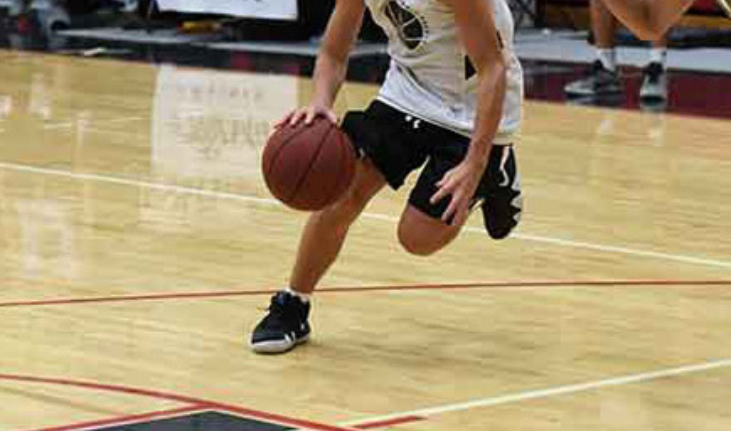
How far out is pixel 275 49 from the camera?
48.7 ft

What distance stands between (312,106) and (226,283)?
4.22 feet

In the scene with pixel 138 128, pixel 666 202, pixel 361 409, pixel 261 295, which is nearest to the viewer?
pixel 361 409

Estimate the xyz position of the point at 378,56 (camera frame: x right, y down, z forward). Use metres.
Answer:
(0.08, -0.97, 14.32)

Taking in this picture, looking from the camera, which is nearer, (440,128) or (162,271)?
(440,128)

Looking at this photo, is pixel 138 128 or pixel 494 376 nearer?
pixel 494 376

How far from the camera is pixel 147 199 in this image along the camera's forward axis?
905 cm

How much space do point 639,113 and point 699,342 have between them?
5331 millimetres

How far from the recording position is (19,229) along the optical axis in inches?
330

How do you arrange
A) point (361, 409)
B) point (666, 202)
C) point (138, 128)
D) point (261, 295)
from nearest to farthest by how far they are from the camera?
point (361, 409), point (261, 295), point (666, 202), point (138, 128)

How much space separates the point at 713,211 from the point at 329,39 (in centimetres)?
272

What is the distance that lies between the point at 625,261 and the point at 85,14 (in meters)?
9.97

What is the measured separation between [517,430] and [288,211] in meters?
3.42

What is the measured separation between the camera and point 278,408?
18.7 feet

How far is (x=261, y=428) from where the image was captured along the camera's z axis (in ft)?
17.9

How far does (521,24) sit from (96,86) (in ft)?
13.4

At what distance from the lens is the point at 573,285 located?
734cm

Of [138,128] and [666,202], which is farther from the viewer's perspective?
[138,128]

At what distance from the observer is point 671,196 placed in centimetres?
910

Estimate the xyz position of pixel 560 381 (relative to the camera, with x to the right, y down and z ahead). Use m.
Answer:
(0.50, 0.42, 5.98)

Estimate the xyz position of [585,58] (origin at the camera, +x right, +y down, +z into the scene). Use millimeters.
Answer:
(1350, -968, 14330)

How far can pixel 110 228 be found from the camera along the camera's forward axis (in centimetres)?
839

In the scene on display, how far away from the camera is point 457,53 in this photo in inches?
249
